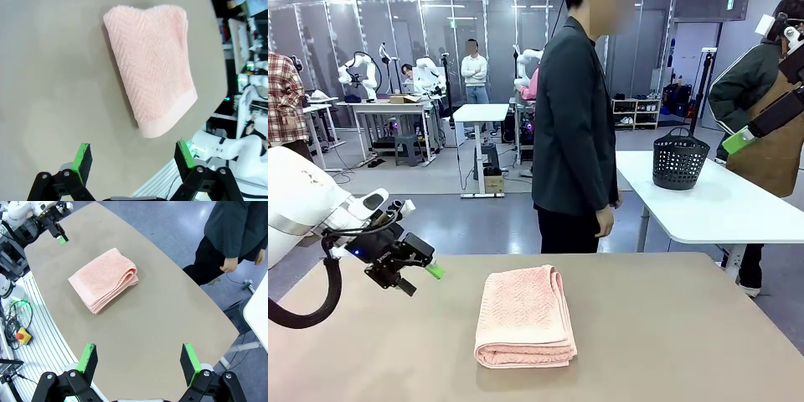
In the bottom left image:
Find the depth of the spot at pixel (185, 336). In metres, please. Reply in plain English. The camera sees the spot at pixel (185, 336) at a depth of 0.565 m.
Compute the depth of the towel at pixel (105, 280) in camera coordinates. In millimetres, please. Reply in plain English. The distance from the camera to the towel at pixel (105, 280) is 595 mm.
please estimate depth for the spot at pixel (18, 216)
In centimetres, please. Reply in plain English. The depth of the spot at pixel (18, 216) is 35.1 cm.
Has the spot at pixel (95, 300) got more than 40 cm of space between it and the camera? yes
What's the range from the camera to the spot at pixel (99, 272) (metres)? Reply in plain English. The depth of the spot at pixel (99, 272) is 0.605 m.
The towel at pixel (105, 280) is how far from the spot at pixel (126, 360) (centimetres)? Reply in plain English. As the crow flies, the spot at pixel (126, 360) to the towel at pixel (105, 280) is 32.5 cm.
